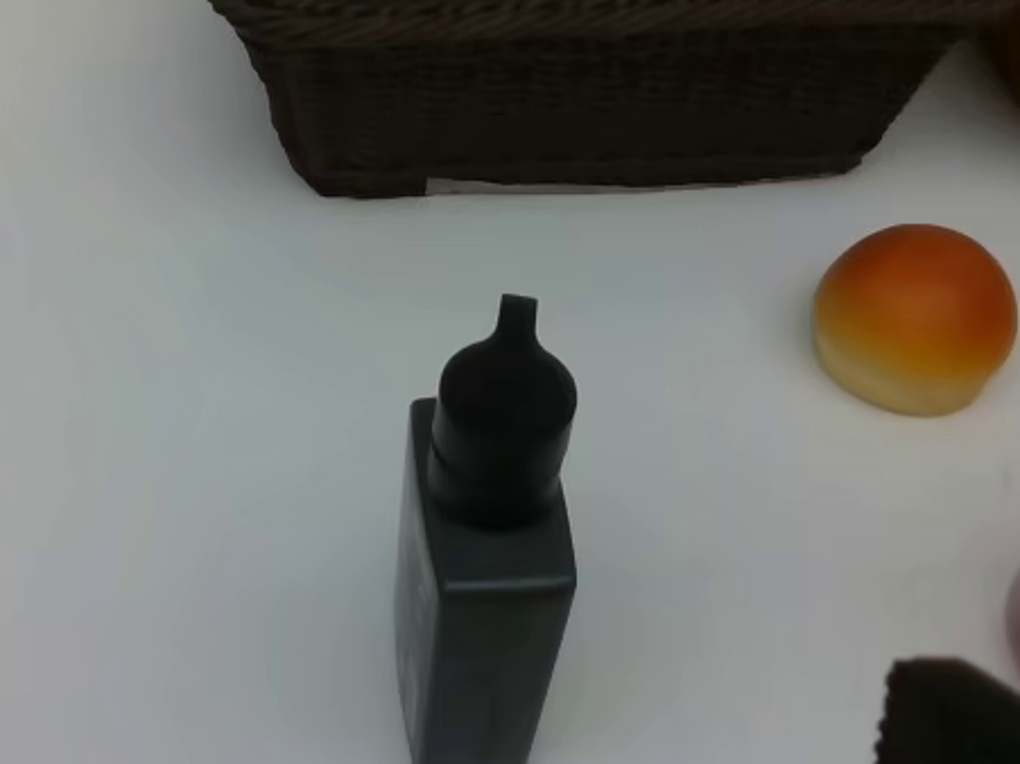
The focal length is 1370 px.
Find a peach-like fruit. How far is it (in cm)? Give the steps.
Position in the image: (917, 315)
Endpoints: (914, 224), (914, 414)
Apparent size = 414 - 224 = 190 px
Actual size ≈ 6.6 cm
Distance from the camera = focal length * actual size / apparent size = 1370 * 6.6 / 190 = 47.6 cm
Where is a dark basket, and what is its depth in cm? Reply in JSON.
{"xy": [602, 98], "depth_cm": 49.3}
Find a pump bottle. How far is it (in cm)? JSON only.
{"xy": [489, 575], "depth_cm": 29.3}
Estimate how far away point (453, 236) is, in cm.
52.5
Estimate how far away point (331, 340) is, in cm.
48.9
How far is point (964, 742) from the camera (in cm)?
10.4
